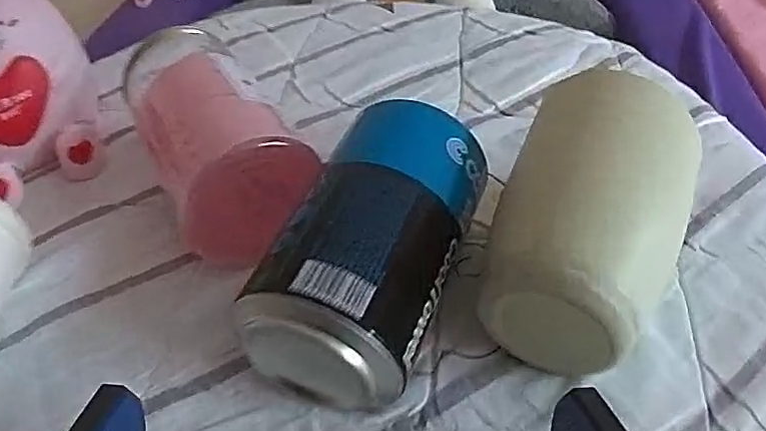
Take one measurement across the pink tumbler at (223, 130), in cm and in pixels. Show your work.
Real size ≈ 5.7 cm
Edges: (162, 184), (261, 99)
Size in pixels = √((261 - 162)² + (184 - 99)²) = 130 px
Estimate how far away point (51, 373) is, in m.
0.243
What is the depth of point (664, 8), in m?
0.732
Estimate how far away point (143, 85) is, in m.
0.312
